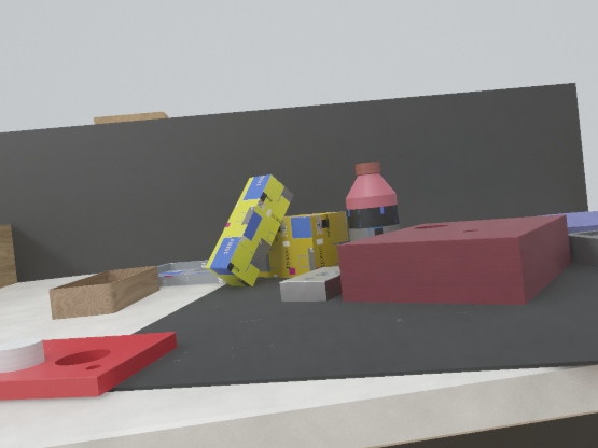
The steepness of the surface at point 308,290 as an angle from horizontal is 90 deg.
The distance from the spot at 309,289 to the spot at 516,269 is 19.5 cm.
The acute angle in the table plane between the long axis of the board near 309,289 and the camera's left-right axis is 60 deg.
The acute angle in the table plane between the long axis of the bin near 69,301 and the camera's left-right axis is 85 deg.
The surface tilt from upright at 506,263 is 0 deg.
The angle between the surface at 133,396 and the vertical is 90 deg.
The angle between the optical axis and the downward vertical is 87 deg.
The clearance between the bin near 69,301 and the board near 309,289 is 19.0 cm.
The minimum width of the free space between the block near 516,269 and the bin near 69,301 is 25.6 cm.
